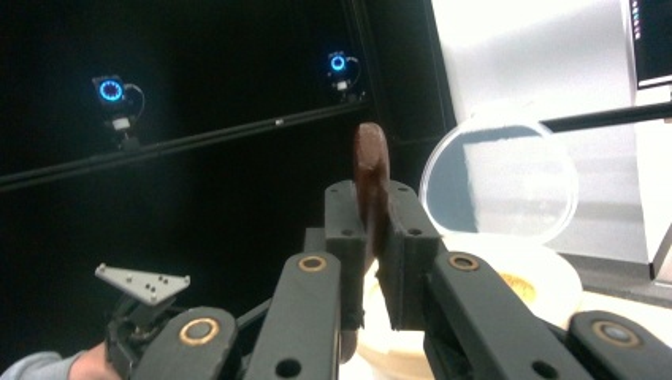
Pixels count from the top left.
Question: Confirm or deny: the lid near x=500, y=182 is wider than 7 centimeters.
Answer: Yes

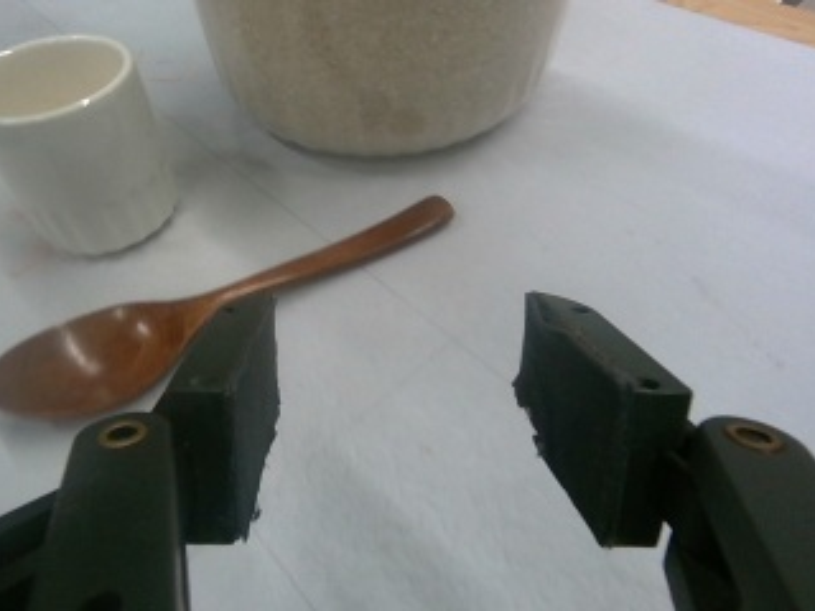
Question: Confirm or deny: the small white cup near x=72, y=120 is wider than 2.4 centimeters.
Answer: Yes

